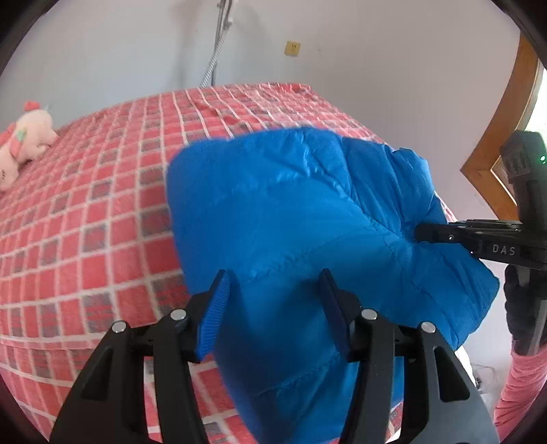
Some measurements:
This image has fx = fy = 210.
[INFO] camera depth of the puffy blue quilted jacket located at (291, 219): 14.9 cm
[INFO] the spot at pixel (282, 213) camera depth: 15.2 cm
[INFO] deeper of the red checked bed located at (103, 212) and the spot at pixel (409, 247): the red checked bed located at (103, 212)
